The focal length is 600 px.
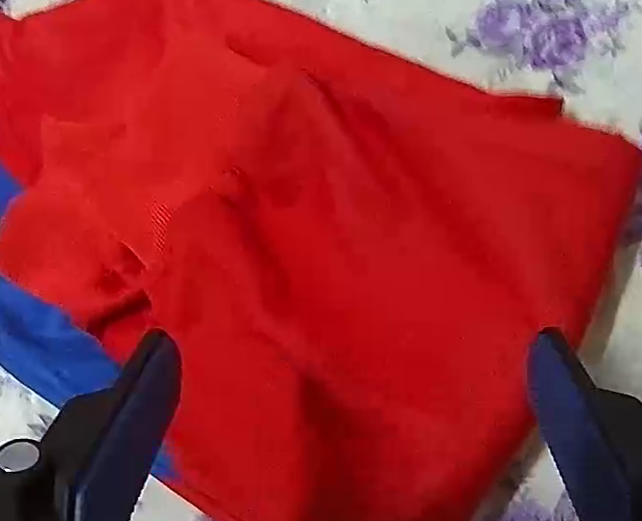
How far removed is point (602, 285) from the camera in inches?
5.44

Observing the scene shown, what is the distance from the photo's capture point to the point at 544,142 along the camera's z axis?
0.486ft

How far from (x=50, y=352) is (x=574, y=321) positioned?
199 mm

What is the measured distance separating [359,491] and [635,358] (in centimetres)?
8.1

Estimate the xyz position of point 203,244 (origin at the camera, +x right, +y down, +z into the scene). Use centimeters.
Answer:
(-3.6, -0.4, 18.1)

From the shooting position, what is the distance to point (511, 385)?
14.2 centimetres

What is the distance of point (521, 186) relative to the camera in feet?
0.484

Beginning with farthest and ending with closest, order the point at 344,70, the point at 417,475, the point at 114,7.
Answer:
the point at 114,7 → the point at 344,70 → the point at 417,475

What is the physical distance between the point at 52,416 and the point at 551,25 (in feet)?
0.801

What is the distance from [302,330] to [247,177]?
5.2 cm

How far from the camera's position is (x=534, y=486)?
0.144 metres

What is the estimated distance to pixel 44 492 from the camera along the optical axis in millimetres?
75

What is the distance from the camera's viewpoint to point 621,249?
150 millimetres

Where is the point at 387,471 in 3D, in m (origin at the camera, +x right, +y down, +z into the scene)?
(0.017, 0.056, 0.151)

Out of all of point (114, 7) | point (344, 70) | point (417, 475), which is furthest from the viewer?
point (114, 7)

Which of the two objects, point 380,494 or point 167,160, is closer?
point 380,494

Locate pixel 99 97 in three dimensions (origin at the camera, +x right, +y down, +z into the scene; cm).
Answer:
(-10.3, -7.2, 25.4)

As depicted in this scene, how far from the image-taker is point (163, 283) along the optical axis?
19.0cm

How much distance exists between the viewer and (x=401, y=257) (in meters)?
0.162

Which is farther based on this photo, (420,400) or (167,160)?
(167,160)

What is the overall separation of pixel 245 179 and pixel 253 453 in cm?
8.3

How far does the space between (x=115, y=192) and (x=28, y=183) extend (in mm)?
88

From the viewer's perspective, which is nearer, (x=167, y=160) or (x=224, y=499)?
(x=224, y=499)
